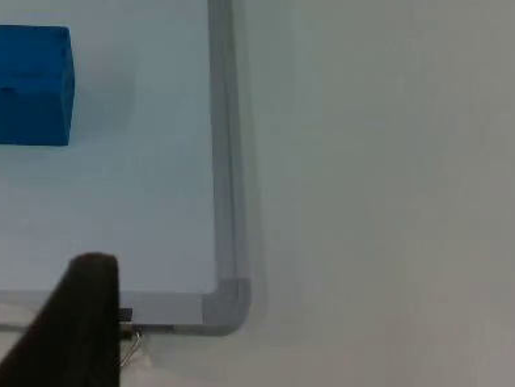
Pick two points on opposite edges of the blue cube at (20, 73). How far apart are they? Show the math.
Physical size ≈ 6.8 cm
Edge pixels: (19, 145), (22, 26)
Apparent size = sqrt((22 - 19)^2 + (145 - 26)^2) = 119 px
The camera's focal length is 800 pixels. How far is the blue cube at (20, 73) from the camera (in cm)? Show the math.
Distance = focal length * physical size / apparent size = 800 * 6.8 / 119 = 45.7 cm
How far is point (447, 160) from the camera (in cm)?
45.4
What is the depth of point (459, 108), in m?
0.478
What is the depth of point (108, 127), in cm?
46.7
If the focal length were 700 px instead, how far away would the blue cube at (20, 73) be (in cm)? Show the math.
Distance = focal length * physical size / apparent size = 700 * 6.8 / 119 = 40.0 cm
